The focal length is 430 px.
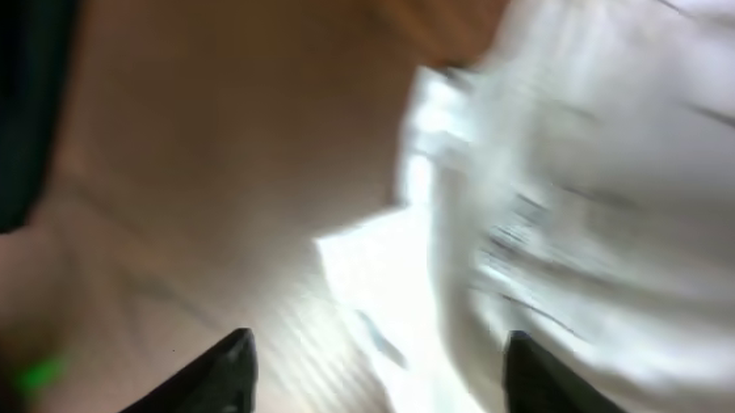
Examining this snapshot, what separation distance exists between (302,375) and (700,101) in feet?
0.754

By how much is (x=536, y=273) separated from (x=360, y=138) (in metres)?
0.106

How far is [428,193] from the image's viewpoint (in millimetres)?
205

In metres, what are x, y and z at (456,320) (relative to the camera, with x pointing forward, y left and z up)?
(0.207, -0.044, -0.056)

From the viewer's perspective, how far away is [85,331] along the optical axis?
28.6 cm

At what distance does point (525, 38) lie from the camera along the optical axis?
185 mm

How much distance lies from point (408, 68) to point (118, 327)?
0.241 meters

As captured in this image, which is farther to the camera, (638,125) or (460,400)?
(460,400)

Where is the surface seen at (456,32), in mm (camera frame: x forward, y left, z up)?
(194, -41, 80)

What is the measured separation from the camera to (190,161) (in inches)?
9.67

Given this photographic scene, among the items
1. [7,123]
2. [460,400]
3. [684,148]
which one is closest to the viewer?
[684,148]

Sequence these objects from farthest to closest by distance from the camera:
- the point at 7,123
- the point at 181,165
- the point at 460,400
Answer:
the point at 7,123
the point at 181,165
the point at 460,400

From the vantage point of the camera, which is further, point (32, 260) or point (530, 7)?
point (32, 260)

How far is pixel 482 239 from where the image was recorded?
0.199 metres

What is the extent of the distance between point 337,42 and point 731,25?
165 mm

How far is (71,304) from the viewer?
0.287 metres

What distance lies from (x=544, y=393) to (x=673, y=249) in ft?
0.467

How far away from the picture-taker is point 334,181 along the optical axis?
0.721 feet

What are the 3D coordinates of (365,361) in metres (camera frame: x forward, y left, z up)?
(0.224, 0.001, -0.082)

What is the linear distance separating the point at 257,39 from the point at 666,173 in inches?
8.01

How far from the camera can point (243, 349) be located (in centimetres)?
8.7

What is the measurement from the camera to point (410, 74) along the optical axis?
202mm

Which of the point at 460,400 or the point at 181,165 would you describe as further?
the point at 181,165
